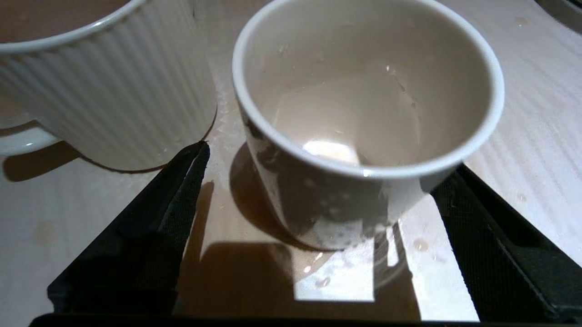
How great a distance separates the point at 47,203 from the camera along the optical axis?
0.609ft

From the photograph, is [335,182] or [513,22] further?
[513,22]

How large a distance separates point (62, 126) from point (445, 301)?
8.56 inches

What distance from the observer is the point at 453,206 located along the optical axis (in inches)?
4.17

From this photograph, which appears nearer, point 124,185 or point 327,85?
point 327,85

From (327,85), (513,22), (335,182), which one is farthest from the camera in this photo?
(513,22)

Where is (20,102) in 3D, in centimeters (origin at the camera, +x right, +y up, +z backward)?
(-12.0, 2.9, -13.0)

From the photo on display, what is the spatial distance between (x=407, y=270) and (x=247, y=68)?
14.0cm

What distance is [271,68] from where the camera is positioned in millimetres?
116

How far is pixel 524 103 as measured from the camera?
0.23 meters

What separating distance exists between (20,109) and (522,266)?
210mm

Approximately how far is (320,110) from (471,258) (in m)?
0.09

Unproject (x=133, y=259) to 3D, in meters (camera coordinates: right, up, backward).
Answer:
(-0.039, -0.023, -0.074)

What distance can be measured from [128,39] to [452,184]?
0.13 metres

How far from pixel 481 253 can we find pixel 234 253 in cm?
12.6

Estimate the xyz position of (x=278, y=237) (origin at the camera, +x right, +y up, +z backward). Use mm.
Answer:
(-8, -42, -177)

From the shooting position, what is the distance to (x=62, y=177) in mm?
194

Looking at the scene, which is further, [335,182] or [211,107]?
[211,107]

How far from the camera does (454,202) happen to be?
105mm

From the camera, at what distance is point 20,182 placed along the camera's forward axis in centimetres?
19.2

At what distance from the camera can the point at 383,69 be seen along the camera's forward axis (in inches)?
4.96

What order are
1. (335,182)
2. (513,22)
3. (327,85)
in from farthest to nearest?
(513,22) > (327,85) > (335,182)

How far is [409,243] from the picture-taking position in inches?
6.86
